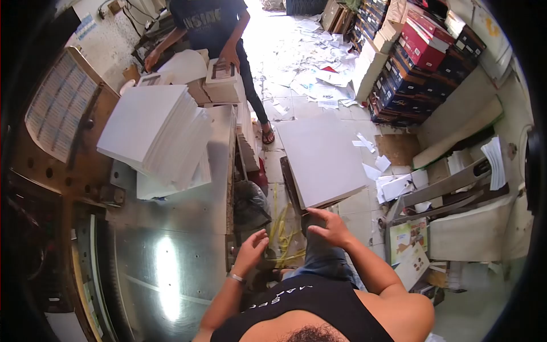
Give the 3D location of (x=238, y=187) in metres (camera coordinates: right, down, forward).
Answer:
(-0.186, 0.100, 1.073)

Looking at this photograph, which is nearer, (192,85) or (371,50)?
(192,85)

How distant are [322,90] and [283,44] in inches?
30.96

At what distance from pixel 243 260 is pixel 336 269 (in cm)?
29.3

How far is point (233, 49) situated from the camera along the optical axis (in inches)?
27.47

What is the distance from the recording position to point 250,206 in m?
1.09

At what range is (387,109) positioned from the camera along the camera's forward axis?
1.15 meters

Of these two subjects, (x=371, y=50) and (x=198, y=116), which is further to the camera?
(x=371, y=50)

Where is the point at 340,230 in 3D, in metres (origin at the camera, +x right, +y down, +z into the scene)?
(0.198, 0.162, 0.437)

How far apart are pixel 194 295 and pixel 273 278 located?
2.539 feet

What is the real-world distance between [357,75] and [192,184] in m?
1.70

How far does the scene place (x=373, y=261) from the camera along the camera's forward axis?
1.108 ft

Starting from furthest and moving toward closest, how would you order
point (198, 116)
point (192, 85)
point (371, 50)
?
point (371, 50), point (192, 85), point (198, 116)

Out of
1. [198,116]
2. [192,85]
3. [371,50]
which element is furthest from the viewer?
[371,50]

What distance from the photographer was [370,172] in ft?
4.23

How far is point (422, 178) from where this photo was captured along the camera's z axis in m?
1.07

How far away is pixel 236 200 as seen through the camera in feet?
3.51

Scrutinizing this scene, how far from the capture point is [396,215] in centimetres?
101.3

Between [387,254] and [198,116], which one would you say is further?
[387,254]

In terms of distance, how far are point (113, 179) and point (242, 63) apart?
89.2 centimetres

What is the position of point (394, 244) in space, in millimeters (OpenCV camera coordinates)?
(888, 516, 938)

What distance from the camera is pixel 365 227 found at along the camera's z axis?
115.3 cm

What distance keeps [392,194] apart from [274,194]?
0.94 meters
